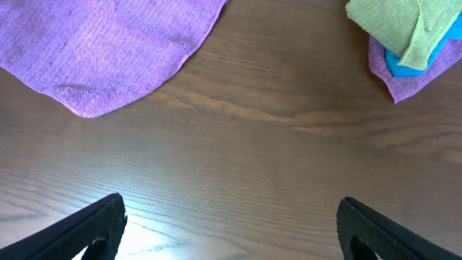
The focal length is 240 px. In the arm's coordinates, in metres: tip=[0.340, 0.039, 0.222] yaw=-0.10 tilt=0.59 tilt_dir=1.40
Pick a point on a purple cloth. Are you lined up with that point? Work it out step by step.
Purple cloth: pixel (94, 50)
Going straight down, the gripper lands at: (221, 181)
Error right in the picture ≈ -0.186 m
Error up in the picture ≈ 0.182 m
Picture right, in the arm's axes = (cos(yaw), sin(yaw)) = (cos(-0.10), sin(-0.10)) = (0.995, -0.100)
Picture up, in the arm's axes = (-sin(yaw), cos(yaw)) = (0.100, 0.995)
Move = error right · picture right + error up · picture up = -0.186 · (0.995, -0.100) + 0.182 · (0.100, 0.995) = (-0.167, 0.200) m
Goal = tip + move = (0.340, 0.039) + (-0.167, 0.200) = (0.173, 0.239) m
Length of the move = √((-0.167)² + 0.200²) = 0.261 m
Lined up (within 0.02 m)? 0.261 ≥ 0.02, so no
